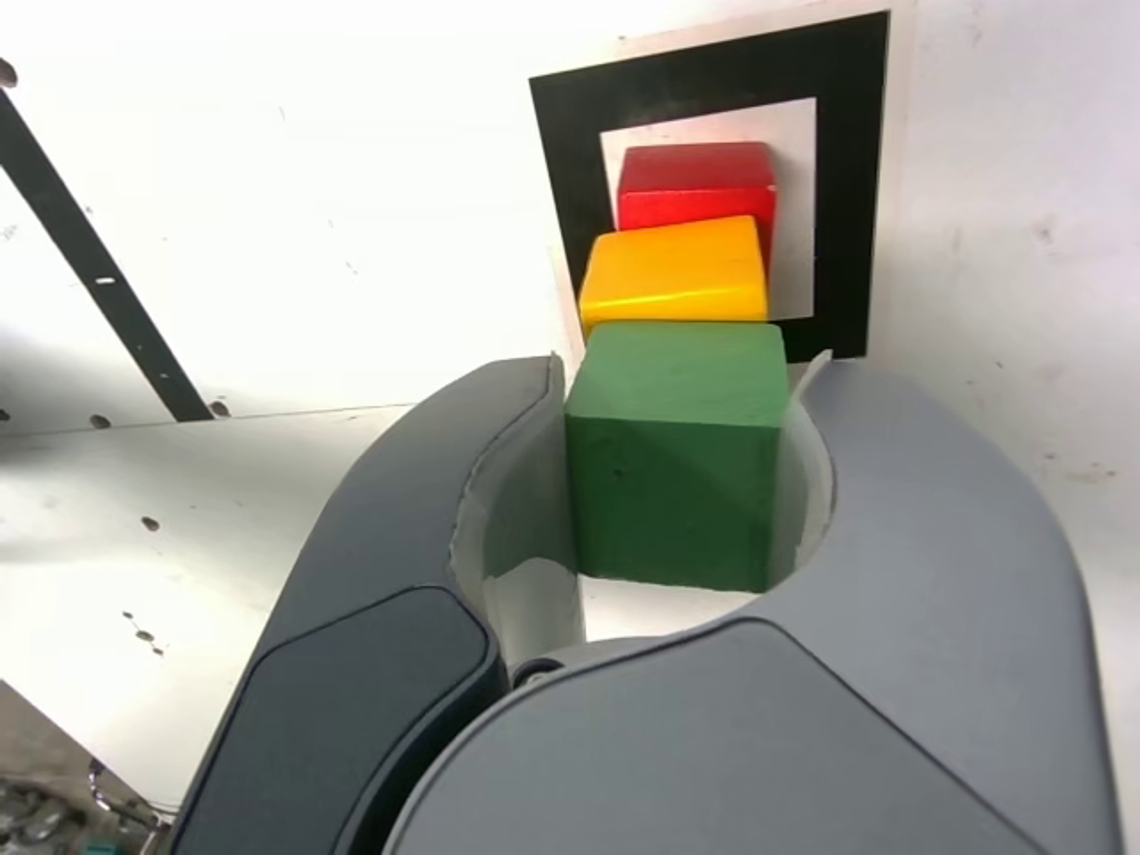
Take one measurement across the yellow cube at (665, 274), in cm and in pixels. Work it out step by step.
Real span ≈ 4.1 cm
Endpoints: (584, 280), (765, 267)
Span in the image = √((765 − 584)² + (280 − 267)²) = 181 px
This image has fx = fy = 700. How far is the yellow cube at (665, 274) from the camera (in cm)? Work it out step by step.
Depth = focal length × real span / span in the image = 700 × 4.1 / 181 = 15.9 cm
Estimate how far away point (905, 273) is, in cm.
22.1
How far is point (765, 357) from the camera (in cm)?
12.9
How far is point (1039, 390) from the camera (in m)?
0.239
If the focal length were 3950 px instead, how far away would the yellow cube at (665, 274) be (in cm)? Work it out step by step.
Depth = focal length × real span / span in the image = 3950 × 4.1 / 181 = 89.5 cm
